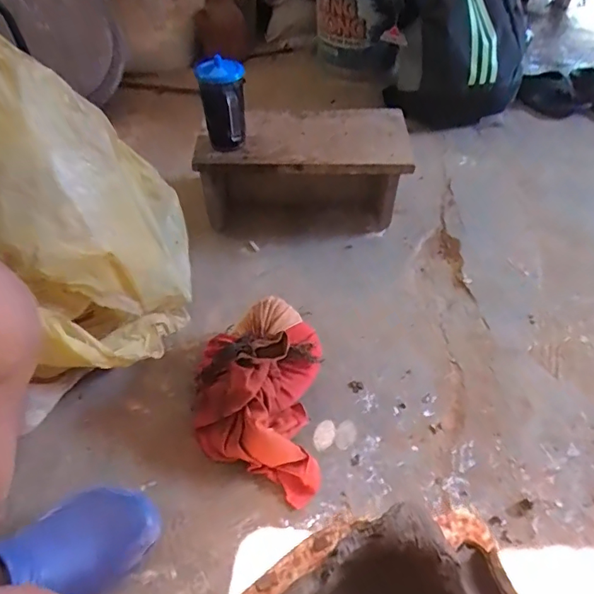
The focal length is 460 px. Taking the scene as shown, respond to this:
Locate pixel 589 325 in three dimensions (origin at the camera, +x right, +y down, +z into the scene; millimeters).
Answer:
(469, 46, 744)

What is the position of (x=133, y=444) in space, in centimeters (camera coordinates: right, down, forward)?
(-22.6, 20.4, 63.8)

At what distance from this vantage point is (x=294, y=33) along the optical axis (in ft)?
4.874

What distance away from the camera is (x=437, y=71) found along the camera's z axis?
104.8 centimetres

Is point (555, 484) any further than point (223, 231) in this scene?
No

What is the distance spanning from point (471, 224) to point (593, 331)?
1.013 feet

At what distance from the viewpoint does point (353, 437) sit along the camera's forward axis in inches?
25.09

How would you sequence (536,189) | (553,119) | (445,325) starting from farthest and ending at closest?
(553,119) > (536,189) > (445,325)

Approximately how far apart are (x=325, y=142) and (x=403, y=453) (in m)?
0.563

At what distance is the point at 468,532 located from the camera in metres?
0.425

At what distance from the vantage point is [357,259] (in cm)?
85.6

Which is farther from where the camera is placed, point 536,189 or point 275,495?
point 536,189

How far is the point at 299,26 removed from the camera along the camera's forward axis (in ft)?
4.740

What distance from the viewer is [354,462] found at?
0.616 m

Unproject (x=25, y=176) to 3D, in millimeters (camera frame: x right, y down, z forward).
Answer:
(-300, -134, 514)

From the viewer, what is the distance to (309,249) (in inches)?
34.82

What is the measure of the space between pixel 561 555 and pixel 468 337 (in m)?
0.318

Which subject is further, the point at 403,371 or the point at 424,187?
the point at 424,187

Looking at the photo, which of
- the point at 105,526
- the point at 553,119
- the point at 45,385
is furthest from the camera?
the point at 553,119

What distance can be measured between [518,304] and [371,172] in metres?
0.336

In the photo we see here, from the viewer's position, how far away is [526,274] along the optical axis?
825 millimetres

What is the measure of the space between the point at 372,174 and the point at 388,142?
67 mm

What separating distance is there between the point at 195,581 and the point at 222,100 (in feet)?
2.194
